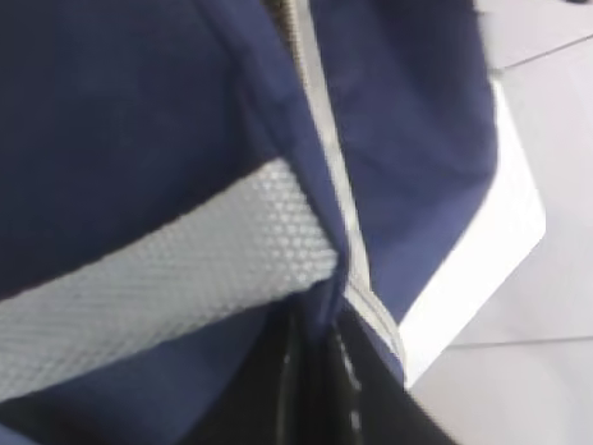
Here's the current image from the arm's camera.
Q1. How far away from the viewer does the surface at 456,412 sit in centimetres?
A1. 105.5

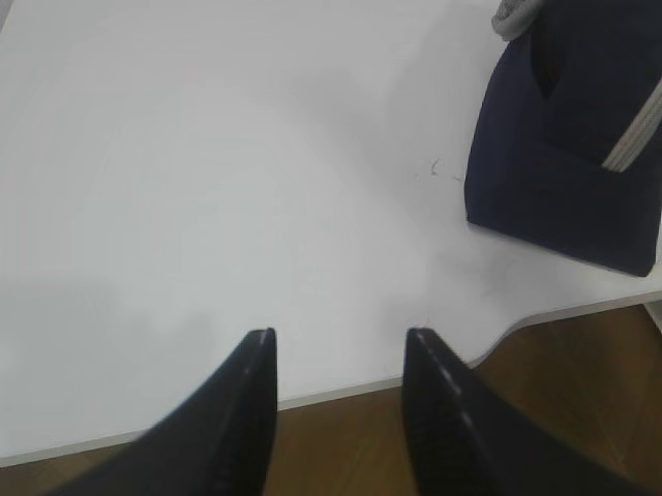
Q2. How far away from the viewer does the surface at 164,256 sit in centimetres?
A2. 40.6

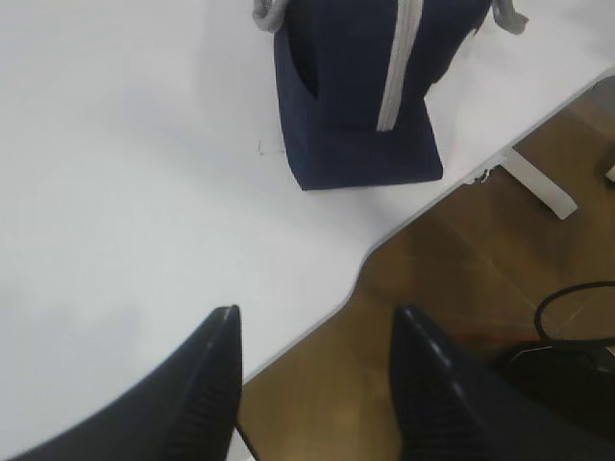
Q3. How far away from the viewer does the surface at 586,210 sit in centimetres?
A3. 118.0

